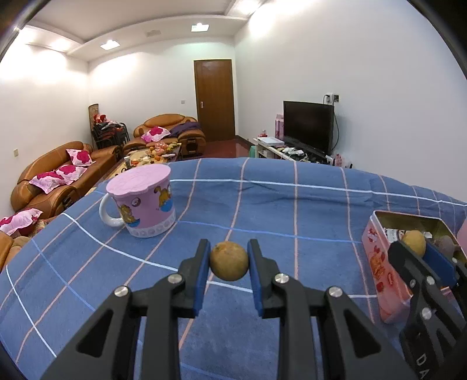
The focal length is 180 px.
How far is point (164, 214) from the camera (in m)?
0.246
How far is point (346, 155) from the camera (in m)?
1.268
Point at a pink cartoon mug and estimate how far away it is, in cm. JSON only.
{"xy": [140, 191], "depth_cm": 19.9}
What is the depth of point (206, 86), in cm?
354.8
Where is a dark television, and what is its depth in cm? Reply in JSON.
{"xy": [308, 123], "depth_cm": 148.2}
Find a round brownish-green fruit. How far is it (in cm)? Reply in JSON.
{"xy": [229, 263], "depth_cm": 10.1}
